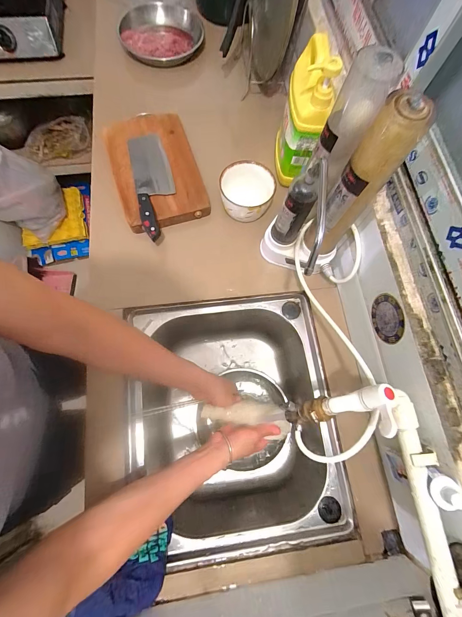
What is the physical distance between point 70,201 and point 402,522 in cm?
171.7

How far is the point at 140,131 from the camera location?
62.2cm

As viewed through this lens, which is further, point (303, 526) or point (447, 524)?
point (303, 526)

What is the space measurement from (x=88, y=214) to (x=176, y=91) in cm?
95.4

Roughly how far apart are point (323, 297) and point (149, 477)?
453 millimetres

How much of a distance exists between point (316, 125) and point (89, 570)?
0.69m

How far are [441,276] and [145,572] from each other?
60.1 cm

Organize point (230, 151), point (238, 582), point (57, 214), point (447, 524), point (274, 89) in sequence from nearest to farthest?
point (447, 524), point (238, 582), point (274, 89), point (230, 151), point (57, 214)

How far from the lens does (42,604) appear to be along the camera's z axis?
23.3 cm

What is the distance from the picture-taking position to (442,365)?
349 millimetres

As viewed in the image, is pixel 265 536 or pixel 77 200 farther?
pixel 77 200

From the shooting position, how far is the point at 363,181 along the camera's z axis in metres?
0.35

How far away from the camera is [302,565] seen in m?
0.43

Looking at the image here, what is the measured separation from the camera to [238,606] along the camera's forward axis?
379 millimetres

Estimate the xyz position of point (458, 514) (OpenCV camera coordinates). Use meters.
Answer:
(0.287, 0.259, 0.342)

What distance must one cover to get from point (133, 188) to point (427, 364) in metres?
0.60

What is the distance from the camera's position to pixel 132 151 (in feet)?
1.99

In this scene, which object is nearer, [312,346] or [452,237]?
[452,237]

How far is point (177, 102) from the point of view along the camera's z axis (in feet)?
2.66

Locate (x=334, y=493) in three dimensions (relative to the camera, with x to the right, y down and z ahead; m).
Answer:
(0.181, 0.323, 0.473)

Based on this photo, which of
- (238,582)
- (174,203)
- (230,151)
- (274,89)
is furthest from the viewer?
(230,151)

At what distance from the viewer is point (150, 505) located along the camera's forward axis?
36.9 cm

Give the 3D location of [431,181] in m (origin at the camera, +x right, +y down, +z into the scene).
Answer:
(0.275, -0.174, 0.372)
